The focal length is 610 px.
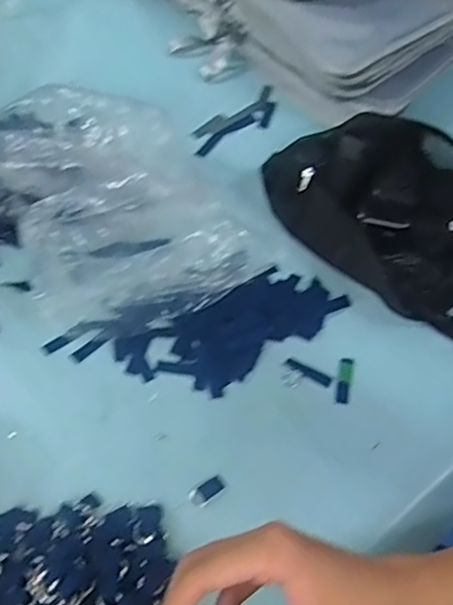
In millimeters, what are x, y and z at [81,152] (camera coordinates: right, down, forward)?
(-132, -137, 589)

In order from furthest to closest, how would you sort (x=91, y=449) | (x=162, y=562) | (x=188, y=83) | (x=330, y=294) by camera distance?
(x=188, y=83), (x=330, y=294), (x=91, y=449), (x=162, y=562)

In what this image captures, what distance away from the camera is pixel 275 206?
2.202ft

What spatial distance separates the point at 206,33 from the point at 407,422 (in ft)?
1.831

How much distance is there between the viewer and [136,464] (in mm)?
541

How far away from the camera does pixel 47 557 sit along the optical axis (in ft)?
1.611

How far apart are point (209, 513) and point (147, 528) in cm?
5.2

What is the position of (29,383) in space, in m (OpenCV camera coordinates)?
(-0.184, 0.077, 0.594)

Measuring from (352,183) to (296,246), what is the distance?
93mm

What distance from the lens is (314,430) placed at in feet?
1.771

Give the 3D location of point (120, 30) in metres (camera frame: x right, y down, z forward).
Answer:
(-0.140, -0.363, 0.861)

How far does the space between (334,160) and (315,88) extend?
18.2 centimetres

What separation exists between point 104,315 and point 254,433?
0.190 meters

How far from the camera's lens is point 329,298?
2.012 ft

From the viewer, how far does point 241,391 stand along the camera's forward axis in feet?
1.865

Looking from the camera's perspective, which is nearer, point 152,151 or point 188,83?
point 152,151

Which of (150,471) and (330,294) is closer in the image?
(150,471)

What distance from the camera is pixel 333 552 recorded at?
1.121ft

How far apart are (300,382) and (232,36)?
493 mm

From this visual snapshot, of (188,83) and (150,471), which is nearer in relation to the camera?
(150,471)

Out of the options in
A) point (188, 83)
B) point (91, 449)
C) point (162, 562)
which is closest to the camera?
point (162, 562)

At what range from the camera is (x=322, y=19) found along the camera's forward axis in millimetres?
708

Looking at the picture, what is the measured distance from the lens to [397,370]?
566mm
